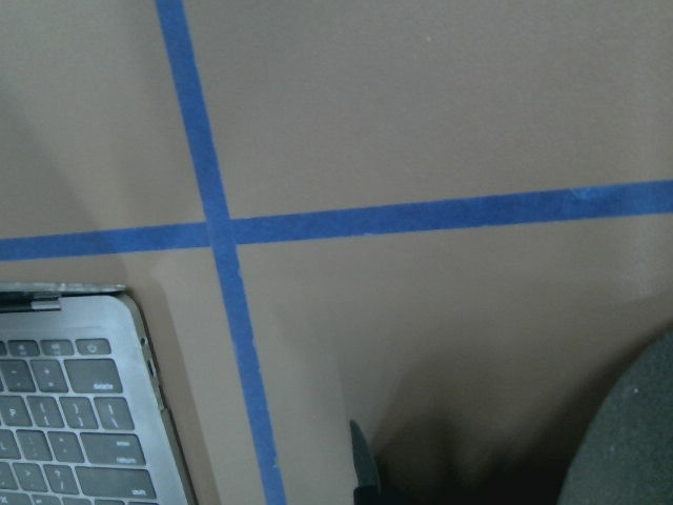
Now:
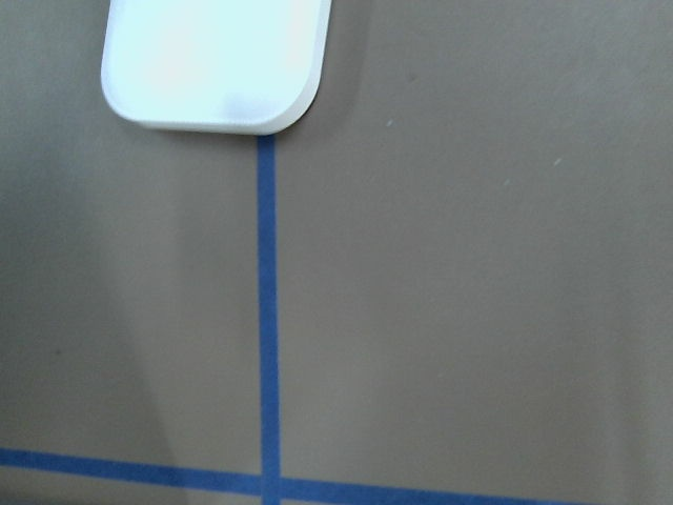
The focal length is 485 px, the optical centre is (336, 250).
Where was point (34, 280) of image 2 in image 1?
out of view
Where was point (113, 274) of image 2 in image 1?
out of view
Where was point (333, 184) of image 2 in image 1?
out of view
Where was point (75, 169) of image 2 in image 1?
out of view
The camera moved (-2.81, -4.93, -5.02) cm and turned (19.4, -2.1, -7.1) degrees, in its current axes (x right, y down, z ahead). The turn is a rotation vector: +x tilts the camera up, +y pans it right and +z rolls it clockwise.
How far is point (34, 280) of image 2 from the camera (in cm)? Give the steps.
In image 1: out of view, so can't triangulate
Depth by eye ~ 27.8 cm
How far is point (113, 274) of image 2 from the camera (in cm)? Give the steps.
In image 1: out of view, so can't triangulate
Depth by eye ~ 26.6 cm
